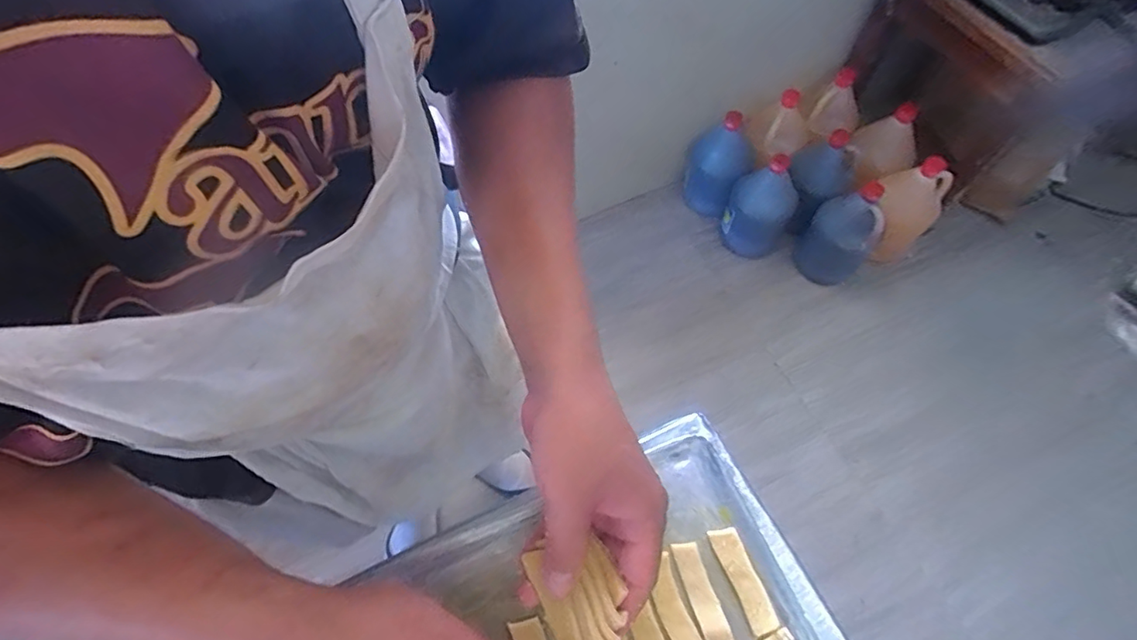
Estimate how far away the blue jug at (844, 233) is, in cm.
134.0
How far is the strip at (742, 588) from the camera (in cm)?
31.9
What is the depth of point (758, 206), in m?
1.330
